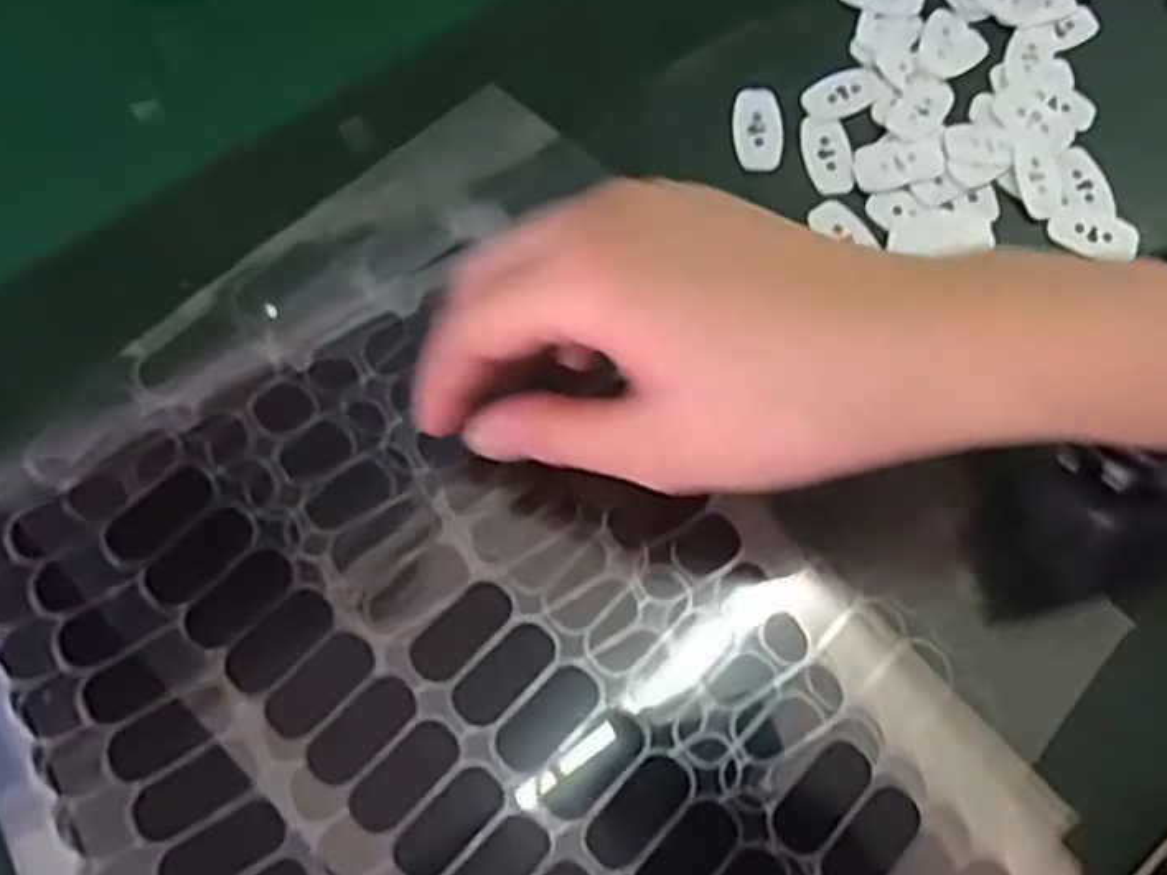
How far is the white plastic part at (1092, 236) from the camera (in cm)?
33.9
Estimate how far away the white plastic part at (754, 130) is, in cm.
34.4
